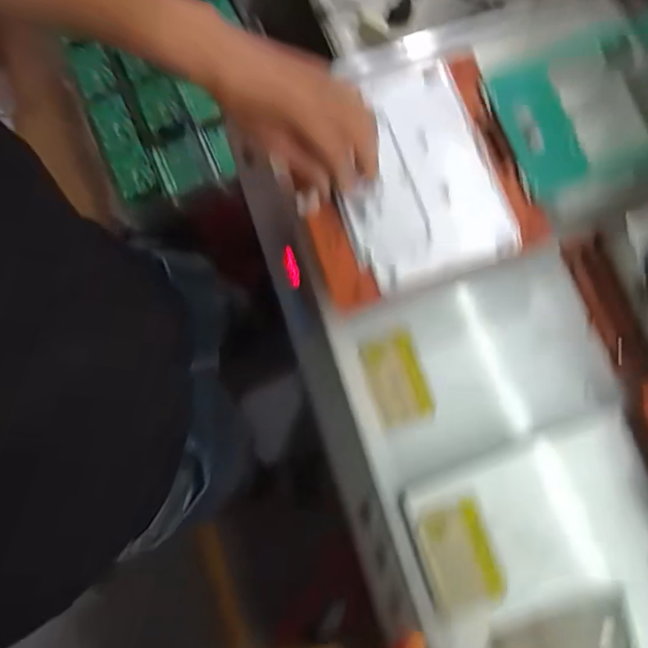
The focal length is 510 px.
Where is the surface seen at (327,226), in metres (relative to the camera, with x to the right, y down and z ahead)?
(0.004, -0.086, 0.438)

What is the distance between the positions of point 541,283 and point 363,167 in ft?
0.675

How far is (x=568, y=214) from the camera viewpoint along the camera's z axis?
44.3 cm

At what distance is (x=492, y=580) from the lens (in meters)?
0.437

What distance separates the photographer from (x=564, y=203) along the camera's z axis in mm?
440

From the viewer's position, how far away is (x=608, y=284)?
0.448m

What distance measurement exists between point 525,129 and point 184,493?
517mm

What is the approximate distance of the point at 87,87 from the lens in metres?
0.889

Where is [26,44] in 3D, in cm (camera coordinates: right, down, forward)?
(-50.3, -47.8, 86.6)

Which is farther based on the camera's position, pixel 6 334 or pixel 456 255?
pixel 456 255

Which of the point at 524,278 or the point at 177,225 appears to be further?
the point at 177,225

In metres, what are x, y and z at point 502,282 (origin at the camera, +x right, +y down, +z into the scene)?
(0.173, -0.041, 0.476)

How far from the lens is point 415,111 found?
0.442 metres

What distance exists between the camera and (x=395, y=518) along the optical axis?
474mm

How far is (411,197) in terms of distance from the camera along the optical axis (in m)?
0.439

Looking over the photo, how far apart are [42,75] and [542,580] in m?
1.020

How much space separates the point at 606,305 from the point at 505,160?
0.168 meters

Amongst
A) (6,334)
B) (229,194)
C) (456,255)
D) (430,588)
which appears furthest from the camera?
(229,194)

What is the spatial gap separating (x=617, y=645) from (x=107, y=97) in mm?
1020

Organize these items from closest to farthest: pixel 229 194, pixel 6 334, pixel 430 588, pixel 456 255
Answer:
pixel 6 334 < pixel 456 255 < pixel 430 588 < pixel 229 194

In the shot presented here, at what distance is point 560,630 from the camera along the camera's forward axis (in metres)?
0.446

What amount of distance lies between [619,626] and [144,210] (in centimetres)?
85.2

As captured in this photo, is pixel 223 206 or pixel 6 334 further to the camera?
pixel 223 206
